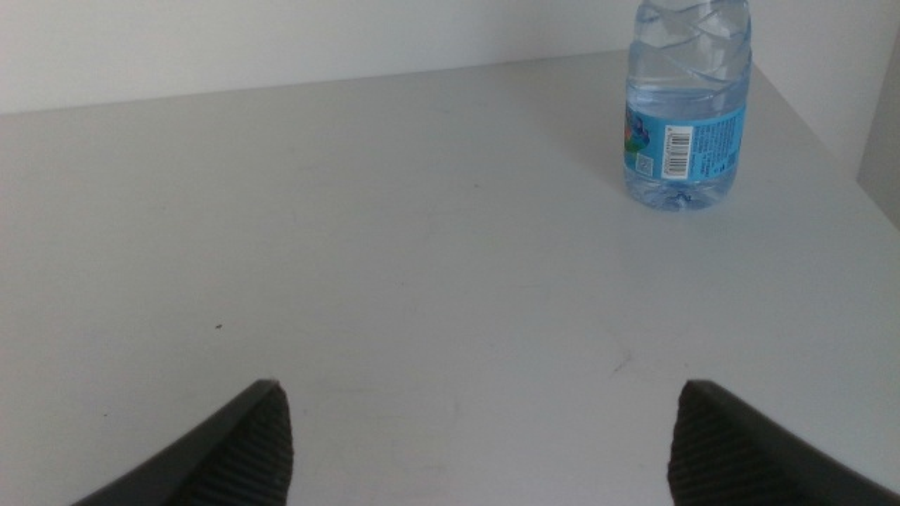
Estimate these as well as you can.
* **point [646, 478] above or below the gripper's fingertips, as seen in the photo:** below
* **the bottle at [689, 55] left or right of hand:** right
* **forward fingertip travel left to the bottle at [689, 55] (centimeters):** 24.3
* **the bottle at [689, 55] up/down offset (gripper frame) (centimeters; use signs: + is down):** -5.2
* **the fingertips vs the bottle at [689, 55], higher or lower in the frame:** lower
